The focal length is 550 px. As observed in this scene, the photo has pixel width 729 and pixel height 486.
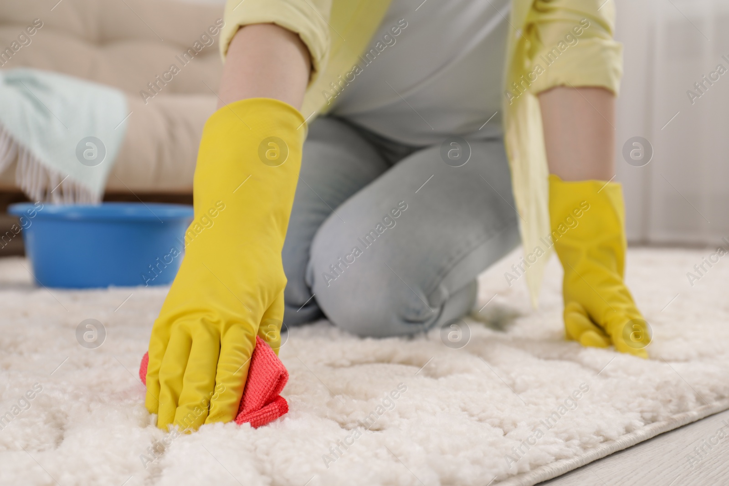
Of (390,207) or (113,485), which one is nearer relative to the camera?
(113,485)

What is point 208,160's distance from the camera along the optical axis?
0.48 metres

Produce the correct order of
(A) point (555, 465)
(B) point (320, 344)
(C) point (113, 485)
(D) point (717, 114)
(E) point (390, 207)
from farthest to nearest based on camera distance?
1. (D) point (717, 114)
2. (E) point (390, 207)
3. (B) point (320, 344)
4. (A) point (555, 465)
5. (C) point (113, 485)

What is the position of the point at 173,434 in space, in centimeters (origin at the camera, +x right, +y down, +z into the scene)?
(-13, 13, 38)

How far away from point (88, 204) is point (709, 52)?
2.15 metres

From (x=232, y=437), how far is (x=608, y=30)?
0.66 m

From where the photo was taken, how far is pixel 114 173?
4.63ft

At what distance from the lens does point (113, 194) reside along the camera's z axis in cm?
166

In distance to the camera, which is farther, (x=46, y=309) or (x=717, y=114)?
(x=717, y=114)

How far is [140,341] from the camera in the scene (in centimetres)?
65

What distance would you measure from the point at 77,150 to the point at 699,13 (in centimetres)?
216

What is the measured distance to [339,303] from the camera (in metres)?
0.74

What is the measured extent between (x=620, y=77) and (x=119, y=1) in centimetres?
192

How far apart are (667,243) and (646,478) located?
202 centimetres

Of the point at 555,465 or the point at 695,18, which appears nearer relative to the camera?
the point at 555,465

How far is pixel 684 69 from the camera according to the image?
82.0 inches

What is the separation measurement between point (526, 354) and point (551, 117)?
31 centimetres

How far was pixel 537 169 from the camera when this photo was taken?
2.77 feet

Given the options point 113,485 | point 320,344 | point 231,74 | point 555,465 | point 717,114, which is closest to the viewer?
point 113,485

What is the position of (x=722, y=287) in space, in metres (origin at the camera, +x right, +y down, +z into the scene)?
(0.72, 0.09, 1.10)

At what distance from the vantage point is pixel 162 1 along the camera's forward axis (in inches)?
83.0

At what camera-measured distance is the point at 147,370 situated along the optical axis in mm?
430

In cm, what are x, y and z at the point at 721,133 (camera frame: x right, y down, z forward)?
(133, -41, 204)
